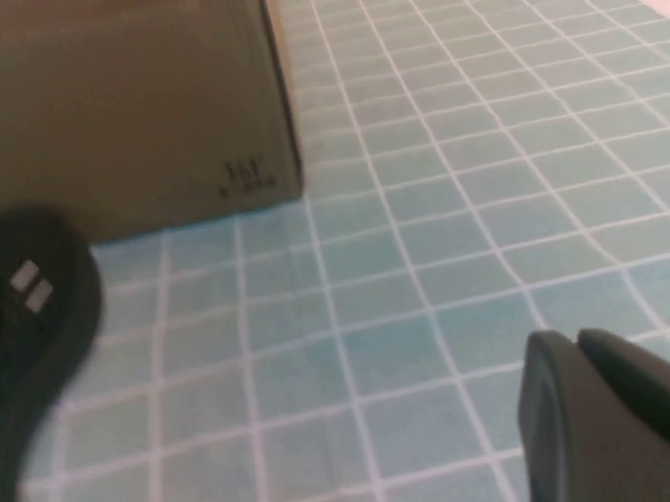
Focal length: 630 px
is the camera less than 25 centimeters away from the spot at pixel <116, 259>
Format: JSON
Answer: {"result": false}
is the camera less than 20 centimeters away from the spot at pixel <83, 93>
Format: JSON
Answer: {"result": false}
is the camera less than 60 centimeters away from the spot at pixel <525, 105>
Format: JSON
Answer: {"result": true}
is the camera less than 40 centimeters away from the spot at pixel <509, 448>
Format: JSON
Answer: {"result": true}
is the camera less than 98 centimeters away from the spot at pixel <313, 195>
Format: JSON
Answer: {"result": true}
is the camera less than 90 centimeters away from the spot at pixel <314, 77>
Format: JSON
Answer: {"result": true}
